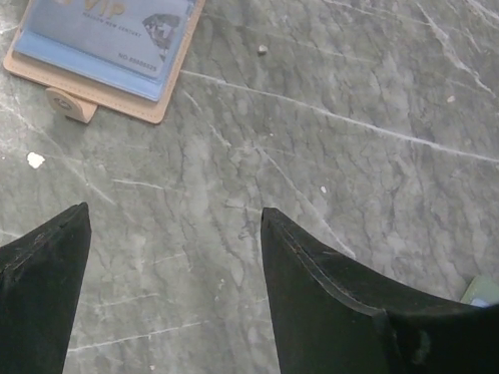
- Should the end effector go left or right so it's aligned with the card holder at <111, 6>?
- left
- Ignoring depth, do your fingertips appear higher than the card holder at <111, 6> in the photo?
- no
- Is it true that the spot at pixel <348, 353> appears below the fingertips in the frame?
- yes
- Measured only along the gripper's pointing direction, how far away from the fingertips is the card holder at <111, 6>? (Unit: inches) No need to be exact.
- approx. 7in
